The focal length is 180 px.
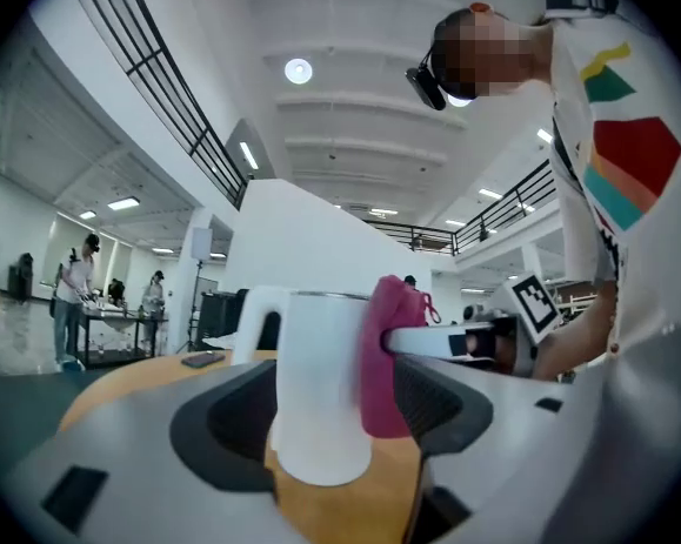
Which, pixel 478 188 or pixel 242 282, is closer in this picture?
pixel 242 282

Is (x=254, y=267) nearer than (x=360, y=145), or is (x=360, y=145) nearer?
(x=254, y=267)

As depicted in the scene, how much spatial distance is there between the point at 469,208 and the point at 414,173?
3006 millimetres

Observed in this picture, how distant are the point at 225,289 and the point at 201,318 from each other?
960 mm

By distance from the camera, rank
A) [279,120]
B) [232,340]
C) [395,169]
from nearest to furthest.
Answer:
[232,340] → [279,120] → [395,169]

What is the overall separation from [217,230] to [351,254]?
320.8 centimetres

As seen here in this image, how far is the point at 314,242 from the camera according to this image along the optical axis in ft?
10.754

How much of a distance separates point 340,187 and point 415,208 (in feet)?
12.516

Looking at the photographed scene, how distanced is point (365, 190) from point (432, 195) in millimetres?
2854

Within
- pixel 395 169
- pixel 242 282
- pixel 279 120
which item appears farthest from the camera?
pixel 395 169

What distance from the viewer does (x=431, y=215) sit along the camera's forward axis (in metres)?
6.924

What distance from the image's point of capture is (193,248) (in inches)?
73.56

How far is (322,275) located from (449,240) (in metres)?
4.928

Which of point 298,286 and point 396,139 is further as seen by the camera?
point 396,139

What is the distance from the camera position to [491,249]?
3.618m

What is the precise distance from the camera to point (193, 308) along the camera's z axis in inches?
73.56

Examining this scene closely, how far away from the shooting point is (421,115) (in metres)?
3.962

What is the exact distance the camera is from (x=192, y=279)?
2.289 meters

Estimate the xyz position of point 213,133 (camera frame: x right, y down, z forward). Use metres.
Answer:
(-2.224, -2.461, 2.251)

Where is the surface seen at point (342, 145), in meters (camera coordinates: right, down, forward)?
(0.090, -4.222, 5.180)

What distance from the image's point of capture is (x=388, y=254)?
3282mm

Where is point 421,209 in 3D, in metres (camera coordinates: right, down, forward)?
(3.750, -2.886, 7.588)

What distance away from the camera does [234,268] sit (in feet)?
10.260
